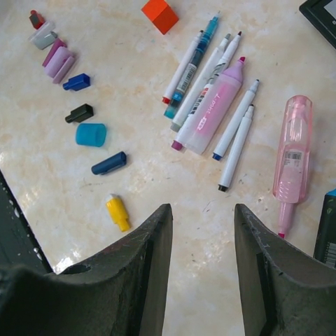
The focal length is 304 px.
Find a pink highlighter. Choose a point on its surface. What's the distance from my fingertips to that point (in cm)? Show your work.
Where the fingertips would meet: pixel (203, 212), depth ≈ 14.9 cm
Pink highlighter: pixel (293, 150), depth ≈ 24.5 cm
Ahead = object depth - fingertip depth = 24.5 - 14.9 = 9.6 cm
Right of the fingertips ≈ 7.0 cm
Down from the fingertips ≈ -3.7 cm
Total distance = √(ahead² + right² + down²) = √(9.6² + 7.0² + (-3.7)²) = 12.4 cm
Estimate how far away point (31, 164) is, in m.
0.377
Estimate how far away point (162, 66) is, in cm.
33.3
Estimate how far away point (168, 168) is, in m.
0.306
